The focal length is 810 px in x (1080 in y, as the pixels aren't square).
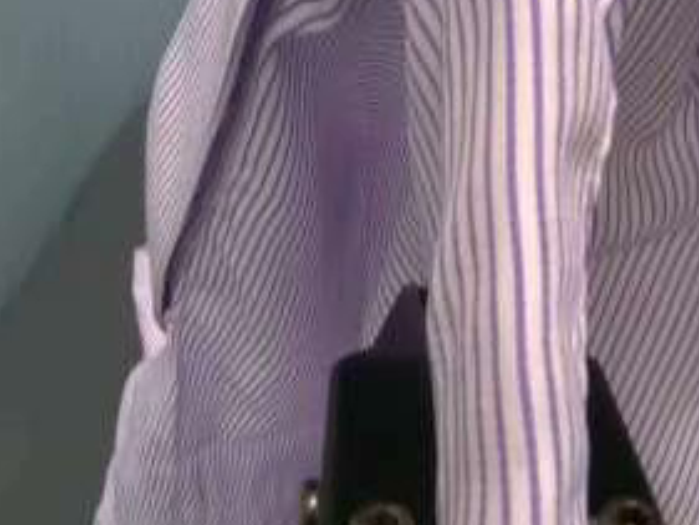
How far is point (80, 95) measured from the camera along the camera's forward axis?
2.380 feet

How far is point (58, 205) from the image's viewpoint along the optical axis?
28.04 inches

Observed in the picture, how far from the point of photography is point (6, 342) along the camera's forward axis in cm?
64.1

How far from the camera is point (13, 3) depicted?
64.5cm

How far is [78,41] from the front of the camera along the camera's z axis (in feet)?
2.349

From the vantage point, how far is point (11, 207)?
660 mm

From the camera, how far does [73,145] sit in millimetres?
724
